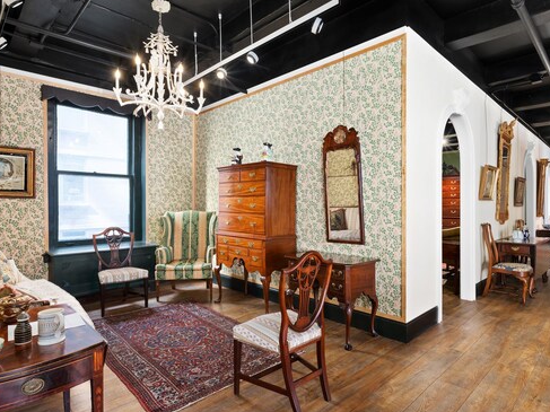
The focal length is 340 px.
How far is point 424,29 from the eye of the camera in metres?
3.82

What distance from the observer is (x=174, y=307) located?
4643 mm

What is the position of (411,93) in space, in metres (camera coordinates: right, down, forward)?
(1.44, -1.19, 3.60)

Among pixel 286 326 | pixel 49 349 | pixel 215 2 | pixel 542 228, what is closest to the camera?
pixel 49 349

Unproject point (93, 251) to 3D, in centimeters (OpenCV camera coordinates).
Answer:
(-264, 65, 495)

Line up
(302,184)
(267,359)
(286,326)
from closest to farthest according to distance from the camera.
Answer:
1. (286,326)
2. (267,359)
3. (302,184)

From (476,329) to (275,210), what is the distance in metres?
2.71

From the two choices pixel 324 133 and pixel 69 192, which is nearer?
pixel 324 133

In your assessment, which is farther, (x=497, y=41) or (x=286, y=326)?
(x=497, y=41)

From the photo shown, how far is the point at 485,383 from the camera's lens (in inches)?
107

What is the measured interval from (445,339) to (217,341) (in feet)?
7.87

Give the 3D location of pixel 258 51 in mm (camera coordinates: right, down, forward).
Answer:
(-251, -2279, 5007)

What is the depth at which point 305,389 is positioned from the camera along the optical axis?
2.63 meters

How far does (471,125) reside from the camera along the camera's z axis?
16.6ft

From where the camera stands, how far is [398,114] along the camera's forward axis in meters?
3.59

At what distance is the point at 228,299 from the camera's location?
5.10 metres

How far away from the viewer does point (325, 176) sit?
4.29 m

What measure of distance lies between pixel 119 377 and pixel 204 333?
1.03m

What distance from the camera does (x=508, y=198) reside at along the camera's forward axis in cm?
652

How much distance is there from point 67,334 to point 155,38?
287 centimetres

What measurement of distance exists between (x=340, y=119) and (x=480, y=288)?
3.59 meters

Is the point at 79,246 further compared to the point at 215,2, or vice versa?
the point at 79,246

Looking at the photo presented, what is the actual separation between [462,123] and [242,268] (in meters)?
3.96
